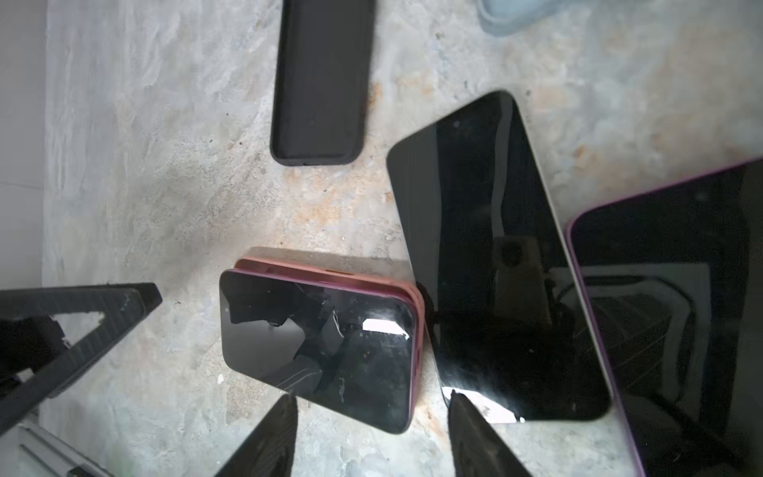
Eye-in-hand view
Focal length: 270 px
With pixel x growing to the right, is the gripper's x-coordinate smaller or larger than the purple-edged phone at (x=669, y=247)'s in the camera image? Smaller.
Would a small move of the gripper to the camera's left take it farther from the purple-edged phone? Yes.
